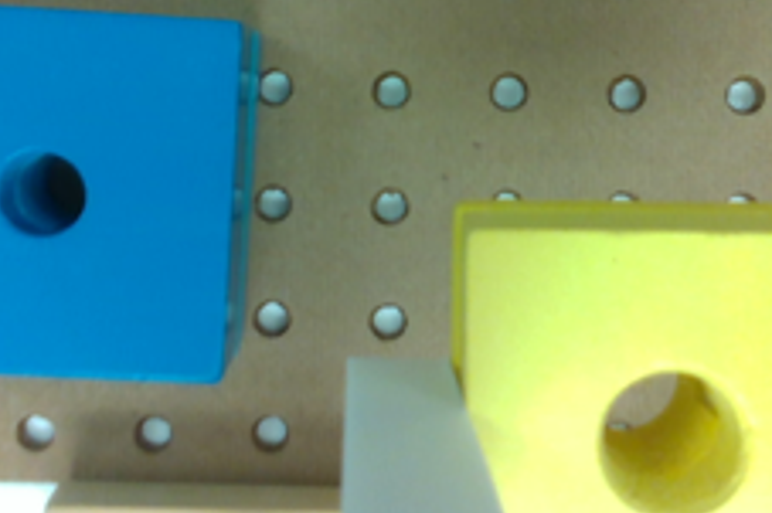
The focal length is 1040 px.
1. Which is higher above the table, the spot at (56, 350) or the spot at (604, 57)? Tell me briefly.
The spot at (56, 350) is higher.
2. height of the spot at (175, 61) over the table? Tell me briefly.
Its height is 1.2 inches.
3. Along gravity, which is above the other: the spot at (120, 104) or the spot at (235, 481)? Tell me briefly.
It's the spot at (120, 104).
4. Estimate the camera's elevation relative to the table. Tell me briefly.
It's 8.7 inches up.
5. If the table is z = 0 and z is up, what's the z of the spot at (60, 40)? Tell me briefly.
It's 1.2 inches up.
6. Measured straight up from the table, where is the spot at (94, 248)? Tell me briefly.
Its height is 1.1 inches.
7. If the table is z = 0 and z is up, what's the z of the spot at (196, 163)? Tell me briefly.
It's 1.1 inches up.
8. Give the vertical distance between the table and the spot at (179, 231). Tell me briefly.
It's 1.1 inches up.
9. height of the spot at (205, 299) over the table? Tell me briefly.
Its height is 1.1 inches.
